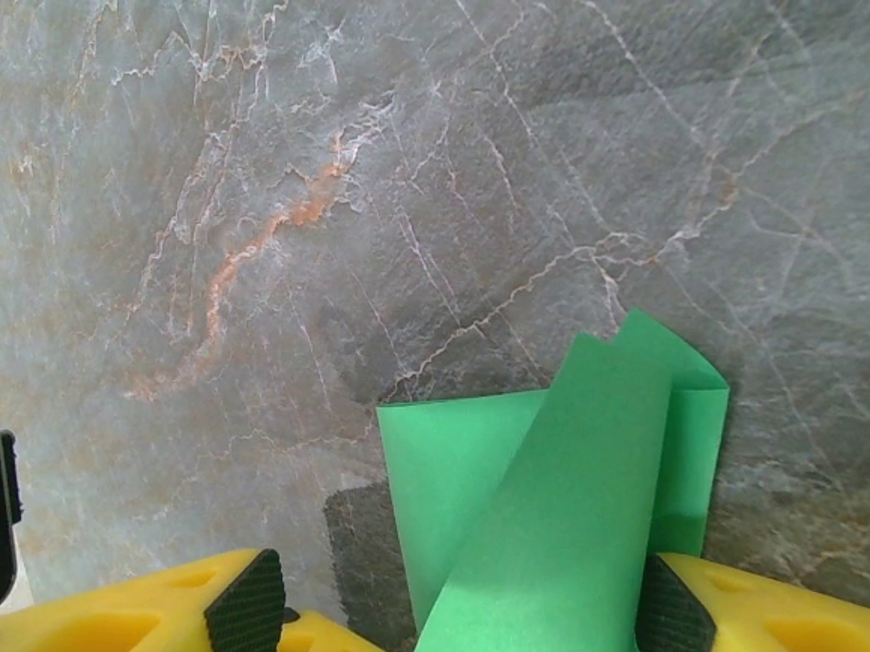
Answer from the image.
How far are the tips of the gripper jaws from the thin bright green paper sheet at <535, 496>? 20 millimeters
